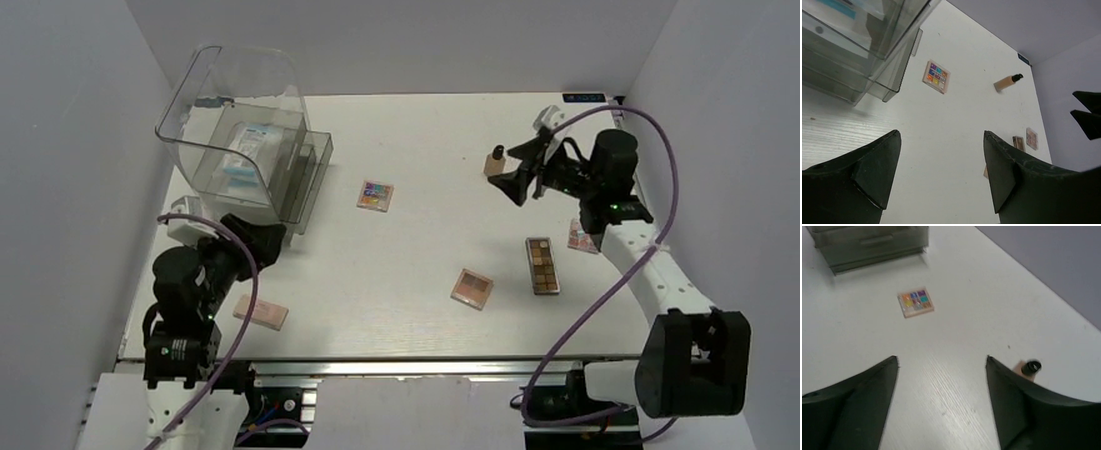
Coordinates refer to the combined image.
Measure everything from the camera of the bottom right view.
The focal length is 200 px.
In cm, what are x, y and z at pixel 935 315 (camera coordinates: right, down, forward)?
(-3.6, -5.1, 45.2)

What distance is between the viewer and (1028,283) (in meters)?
0.527

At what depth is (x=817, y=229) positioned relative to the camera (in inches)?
15.71

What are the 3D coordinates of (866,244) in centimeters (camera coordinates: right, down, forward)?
(-20.2, -22.3, 45.9)

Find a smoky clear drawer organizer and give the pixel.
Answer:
(870, 237)

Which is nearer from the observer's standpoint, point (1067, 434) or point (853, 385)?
point (1067, 434)

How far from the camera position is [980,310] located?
1.537ft

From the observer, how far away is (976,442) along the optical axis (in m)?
0.328

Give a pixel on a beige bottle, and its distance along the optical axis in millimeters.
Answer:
(1028, 367), 310 millimeters

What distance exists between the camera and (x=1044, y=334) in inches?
17.66

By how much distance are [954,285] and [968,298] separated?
53 millimetres

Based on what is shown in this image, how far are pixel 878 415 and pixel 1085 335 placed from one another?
499 mm

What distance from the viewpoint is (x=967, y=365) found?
1.302 feet

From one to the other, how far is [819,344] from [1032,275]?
1.817 ft

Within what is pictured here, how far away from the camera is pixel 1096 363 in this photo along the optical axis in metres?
0.421

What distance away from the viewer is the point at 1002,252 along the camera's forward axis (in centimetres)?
58.3

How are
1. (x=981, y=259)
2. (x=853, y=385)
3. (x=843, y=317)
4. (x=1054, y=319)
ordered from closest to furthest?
(x=853, y=385), (x=843, y=317), (x=1054, y=319), (x=981, y=259)

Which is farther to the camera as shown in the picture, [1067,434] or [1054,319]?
[1054,319]

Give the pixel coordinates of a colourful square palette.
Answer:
(916, 302)

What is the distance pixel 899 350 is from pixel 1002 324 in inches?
9.46
